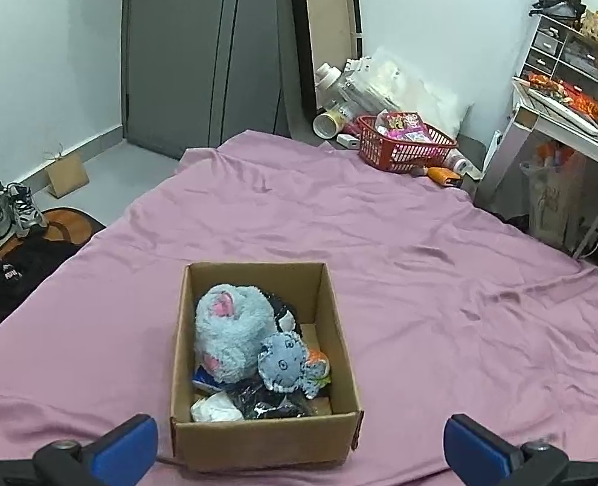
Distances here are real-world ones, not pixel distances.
The straight-line distance between the spot at (373, 163) and the spot at (445, 101) is 40.8 centimeters.
The camera's distance to the spot at (86, 105) comes out to 156.1 centimeters.
Along the camera's viewing axis, the spot at (434, 388) is 48.5 centimeters out.
Measured from the camera, the closer of the spot at (52, 138) and the spot at (346, 301) is the spot at (346, 301).
